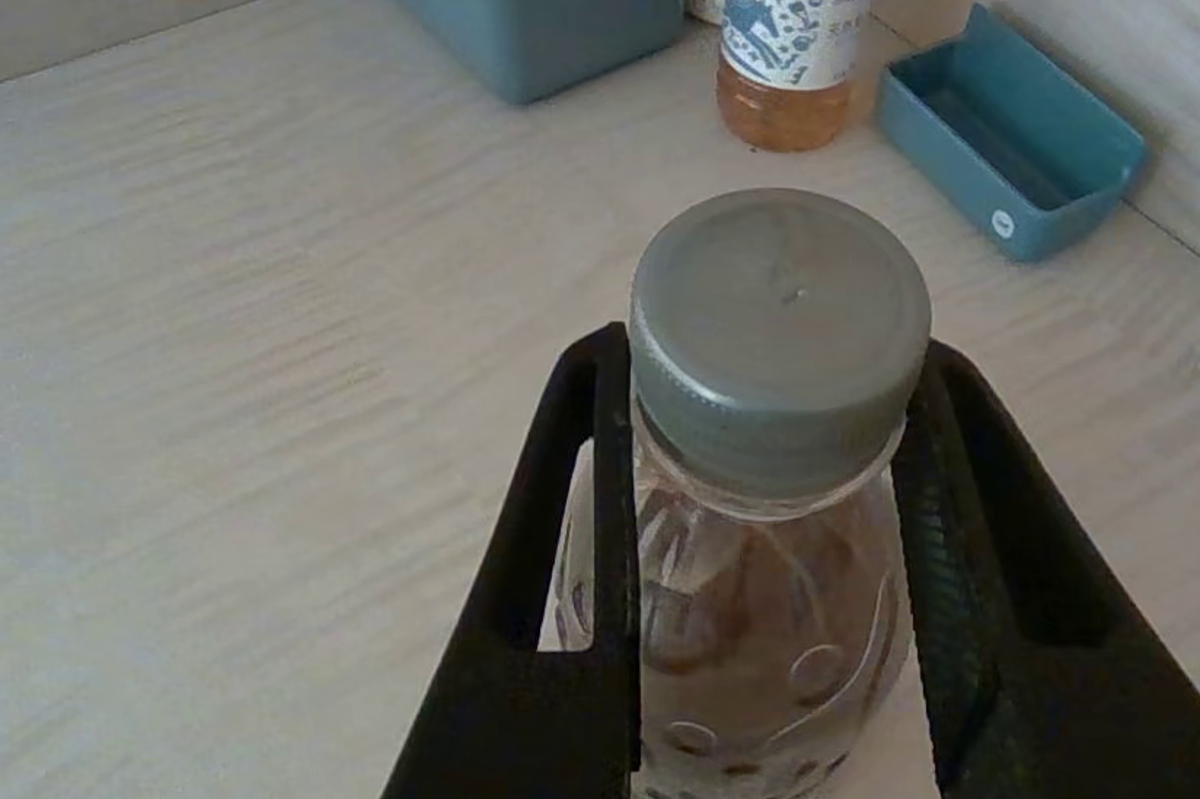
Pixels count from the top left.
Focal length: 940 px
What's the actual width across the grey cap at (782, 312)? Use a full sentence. Side to side, the width of the grey cap at (782, 312) is about 0.034 metres.
